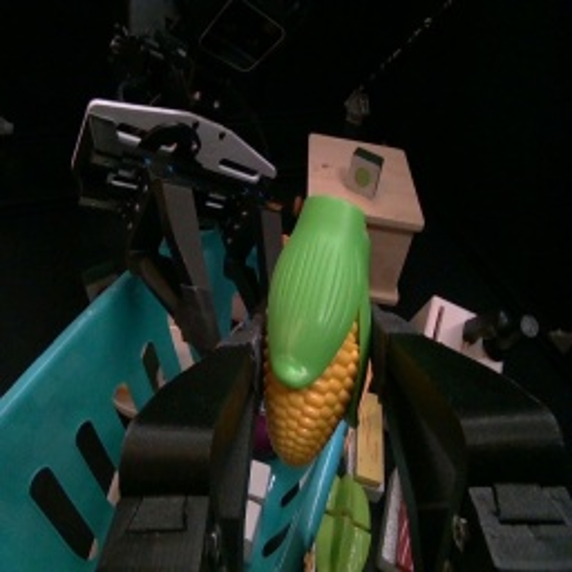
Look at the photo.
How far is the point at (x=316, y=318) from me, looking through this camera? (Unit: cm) 10.8
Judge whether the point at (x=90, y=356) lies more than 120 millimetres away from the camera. yep
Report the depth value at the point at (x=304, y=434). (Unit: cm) 11.4
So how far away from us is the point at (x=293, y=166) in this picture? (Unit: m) 0.665
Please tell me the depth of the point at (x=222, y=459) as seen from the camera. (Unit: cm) 8.1
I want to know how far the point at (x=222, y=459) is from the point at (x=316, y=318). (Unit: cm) 4.3
